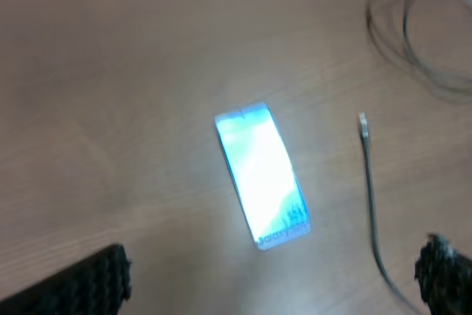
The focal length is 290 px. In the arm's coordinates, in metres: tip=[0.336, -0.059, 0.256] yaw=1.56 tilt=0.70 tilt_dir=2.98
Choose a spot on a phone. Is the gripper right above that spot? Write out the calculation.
Phone: at (261, 171)
Going straight down, the gripper lands at: (237, 234)
Error right in the image ≈ 0.028 m
Error up in the image ≈ 0.079 m
Image right, in the arm's axes = (cos(yaw), sin(yaw)) = (cos(1.56), sin(1.56)) = (0.011, 1.000)
Image up, in the arm's axes = (-sin(yaw), cos(yaw)) = (-1.000, 0.011)
Move = error right · image right + error up · image up = 0.028 · (0.011, 1.000) + 0.079 · (-1.000, 0.011) = (-0.079, 0.029) m
Goal = tip + move = (0.336, -0.059) + (-0.079, 0.029) = (0.257, -0.030) m
Distance to move = √((-0.079)² + 0.029²) = 0.084 m
Lined up (within 0.02 m)? 0.084 ≥ 0.02, so no
